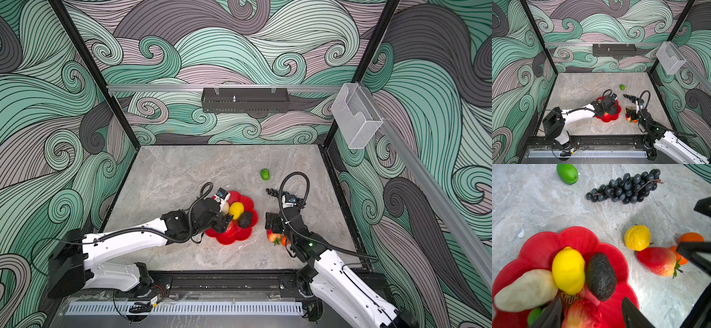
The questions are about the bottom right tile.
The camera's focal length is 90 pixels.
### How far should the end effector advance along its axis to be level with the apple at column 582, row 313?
That'd be 0.024 m.

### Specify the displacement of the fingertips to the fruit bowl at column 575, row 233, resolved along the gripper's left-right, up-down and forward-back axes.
0.031 m left, 0.025 m up and 0.129 m forward from the fingertips.

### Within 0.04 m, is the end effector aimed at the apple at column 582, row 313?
Nope

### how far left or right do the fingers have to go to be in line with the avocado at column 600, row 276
For the avocado at column 600, row 276: 0.019 m right.

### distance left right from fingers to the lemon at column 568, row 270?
Roughly 0.039 m left for the lemon at column 568, row 270.

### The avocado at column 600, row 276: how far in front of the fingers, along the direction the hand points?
Around 0.061 m to go.

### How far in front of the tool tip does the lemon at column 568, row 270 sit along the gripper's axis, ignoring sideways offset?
Around 0.068 m forward.

